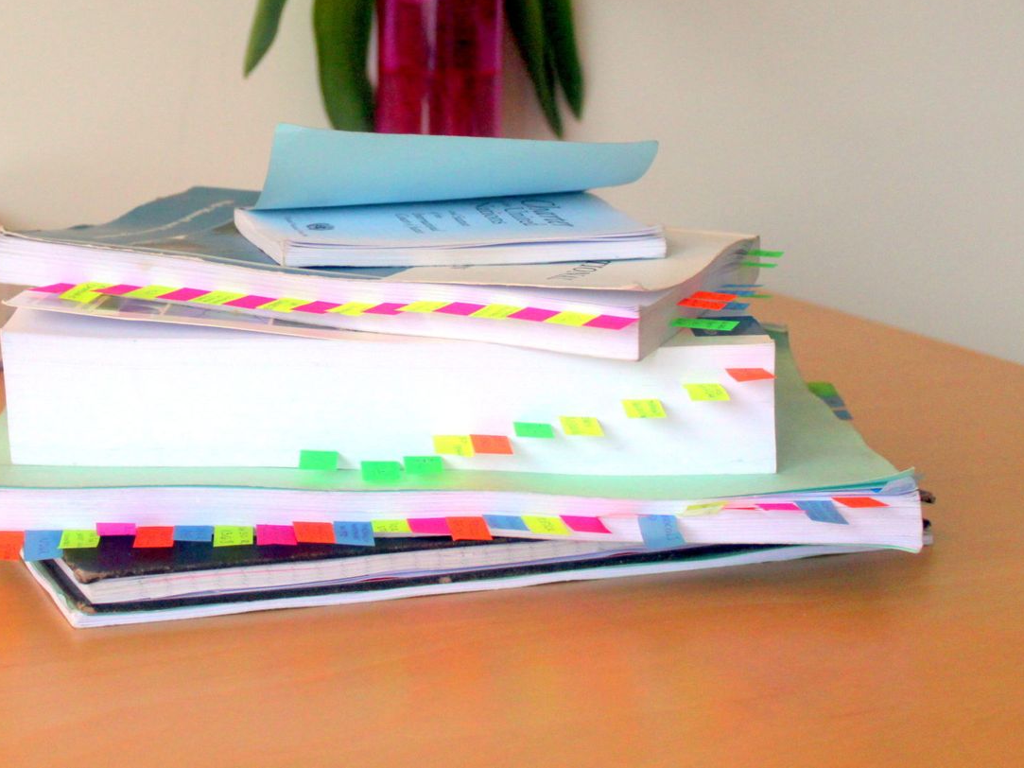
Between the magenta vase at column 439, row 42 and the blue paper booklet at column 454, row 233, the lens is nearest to the blue paper booklet.
